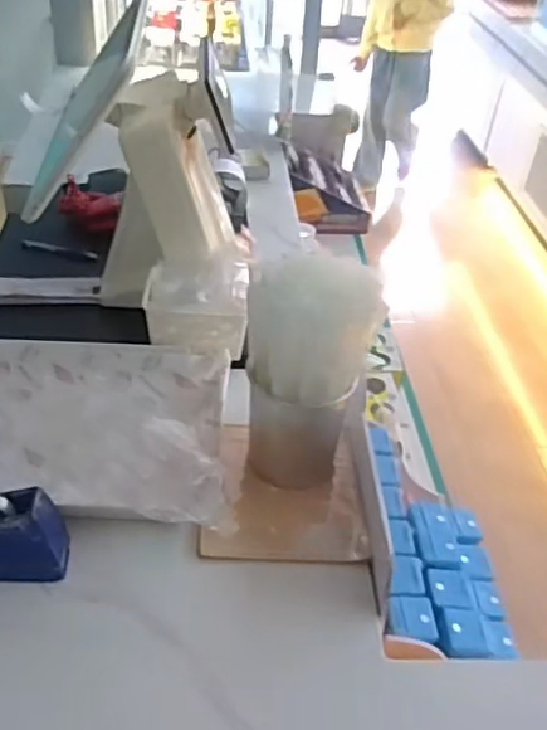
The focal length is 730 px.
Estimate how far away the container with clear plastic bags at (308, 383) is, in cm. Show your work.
Endpoints: (318, 250), (312, 486)
Physical size ≈ 25.7 cm
Apparent size = √((318 − 312)² + (486 − 250)²) = 236 px
Distance from the camera = focal length × physical size ÷ apparent size = 730 × 25.7 ÷ 236 = 79.5 cm
